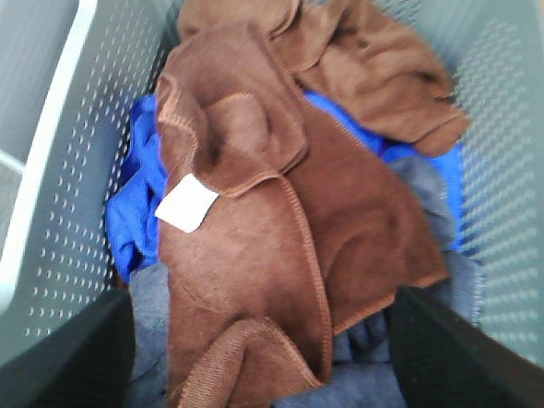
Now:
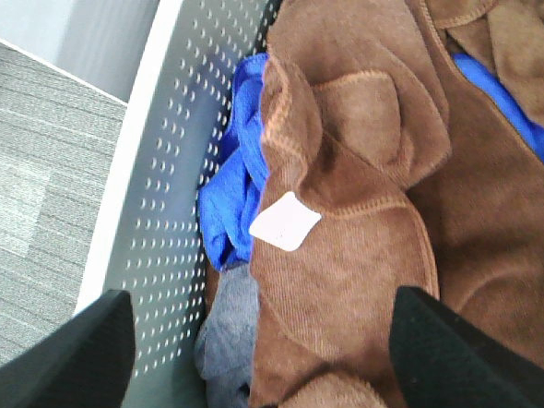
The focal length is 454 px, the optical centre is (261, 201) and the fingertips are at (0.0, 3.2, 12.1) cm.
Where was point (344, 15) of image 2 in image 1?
[216, 60]
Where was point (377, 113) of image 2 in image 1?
[250, 120]
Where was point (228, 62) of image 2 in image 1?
[125, 98]
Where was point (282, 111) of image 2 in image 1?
[173, 99]
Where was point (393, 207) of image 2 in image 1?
[270, 178]
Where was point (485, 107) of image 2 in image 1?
[329, 121]
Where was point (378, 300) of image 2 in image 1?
[269, 265]
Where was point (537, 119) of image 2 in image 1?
[365, 124]
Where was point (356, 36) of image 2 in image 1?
[227, 72]
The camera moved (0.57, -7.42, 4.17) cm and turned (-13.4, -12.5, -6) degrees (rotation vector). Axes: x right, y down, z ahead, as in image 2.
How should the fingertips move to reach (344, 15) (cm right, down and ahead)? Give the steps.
In image 1: (216, 60)
Lens distortion: small
With the camera's turn undone = (216, 60) rotated by (13.4, 12.5, 6) degrees = (339, -69)
Disparity in y = -69 - 15 = -84 px
Pixels from centre = -69 - 201 = -270 px
Depth = (focal length · move down - pixels from centre · move ahead) / disparity = (454 · (-7.42) - (-270) · 4.17) / (-84) = (-3368.68 - (-1125.9)) / (-84) = -2242.78 / (-84) = 26.7 cm
Right of the camera = (x - centre x) · depth / focal length = (344 - 261) · 26.7 / 454 = 4.9 cm
Down from the camera = (y - centre y) · depth / focal length = (15 - 201) · 26.7 / 454 = -10.9 cm
Offset = (right, down, depth) - fingertips = (4.9, -10.9, 26.7) - (0.0, 3.2, 12.1) = (4.9, -14.1, 14.6) cm
Between the fingers? no
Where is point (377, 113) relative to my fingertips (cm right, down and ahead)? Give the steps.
In image 1: (250, 120)
Lens distortion: small
With the camera's turn undone = (250, 120) rotated by (13.4, 12.5, 6) degrees = (369, 5)
Disparity in y = 5 - 113 = -108 px
Pixels from centre = 5 - 201 = -196 px
Depth = (focal length · move down - pixels from centre · move ahead) / disparity = (454 · (-7.42) - (-196) · 4.17) / (-108) = (-3368.68 - (-817.32)) / (-108) = -2551.36 / (-108) = 23.6 cm
Right of the camera = (x - centre x) · depth / focal length = (377 - 261) · 23.6 / 454 = 6.0 cm
Down from the camera = (y - centre y) · depth / focal length = (113 - 201) · 23.6 / 454 = -4.6 cm
Offset = (right, down, depth) - fingertips = (6.0, -4.6, 23.6) - (0.0, 3.2, 12.1) = (6.0, -7.8, 11.5) cm
Between the fingers? no
